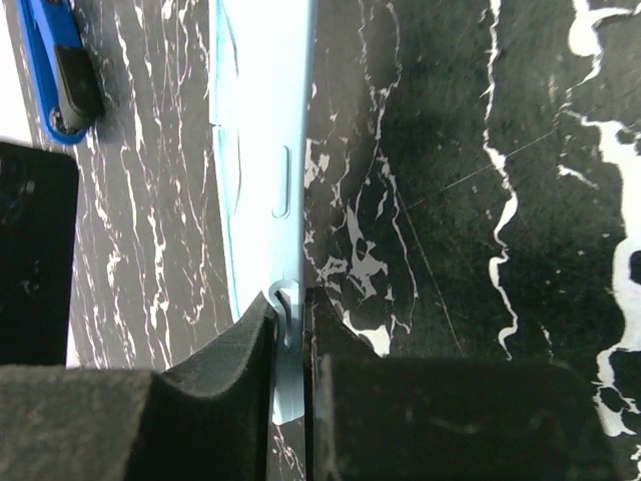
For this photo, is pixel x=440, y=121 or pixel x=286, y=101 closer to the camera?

pixel x=286, y=101

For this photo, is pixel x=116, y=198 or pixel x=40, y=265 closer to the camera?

pixel x=40, y=265

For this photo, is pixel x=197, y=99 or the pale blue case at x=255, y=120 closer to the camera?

pale blue case at x=255, y=120

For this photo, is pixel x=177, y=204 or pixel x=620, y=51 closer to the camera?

pixel x=620, y=51

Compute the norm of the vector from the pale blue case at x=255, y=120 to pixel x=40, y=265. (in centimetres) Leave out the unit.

16.3

